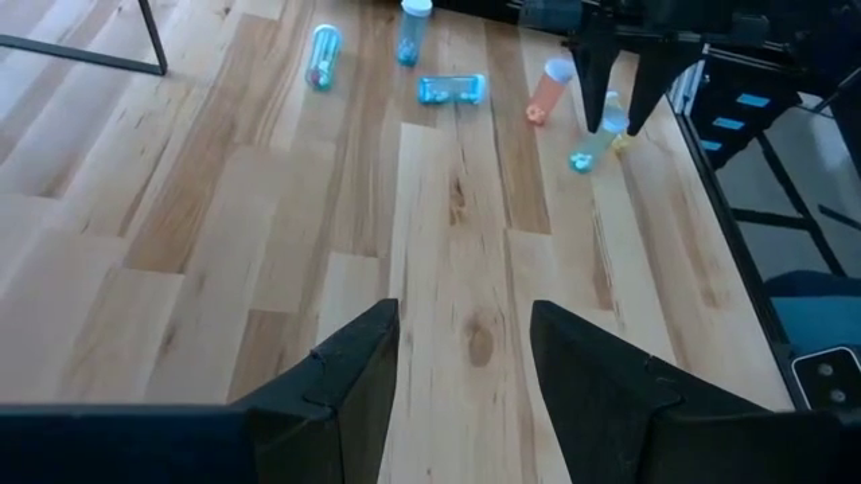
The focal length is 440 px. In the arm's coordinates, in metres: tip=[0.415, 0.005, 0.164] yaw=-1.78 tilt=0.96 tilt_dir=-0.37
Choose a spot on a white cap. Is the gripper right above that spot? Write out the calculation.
White cap: at (560, 67)
Going straight down, the gripper lands at: (388, 445)
Offset right in the picture ≈ 0.128 m
Offset up in the picture ≈ 0.301 m
Picture right, in the arm's axes = (cos(yaw), sin(yaw)) = (cos(-1.78), sin(-1.78)) = (-0.208, -0.978)
Picture up, in the arm's axes = (-sin(yaw), cos(yaw)) = (0.978, -0.208)
Move = offset right × picture right + offset up × picture up = 0.128 × (-0.208, -0.978) + 0.301 × (0.978, -0.208) = (0.268, -0.188) m
New position = tip + move = (0.415, 0.005) + (0.268, -0.188) = (0.683, -0.183) m
Distance to move = √(0.268² + (-0.188)²) = 0.327 m
Lined up (within 0.02 m)? 0.327 ≥ 0.02, so no
